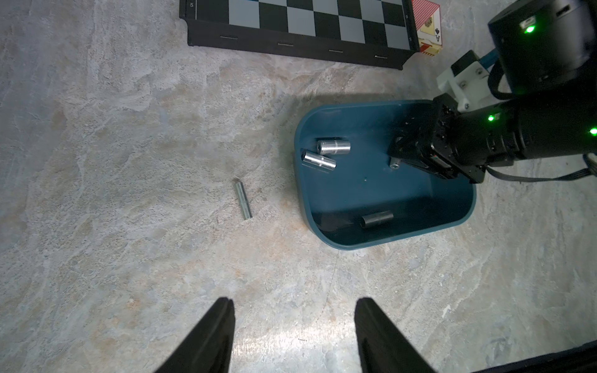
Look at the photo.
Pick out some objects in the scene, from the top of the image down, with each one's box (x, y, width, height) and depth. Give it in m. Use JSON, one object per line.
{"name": "black and white chessboard", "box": [180, 0, 239, 69], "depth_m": 0.329}
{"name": "blue plastic bin", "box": [294, 100, 182, 150], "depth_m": 0.319}

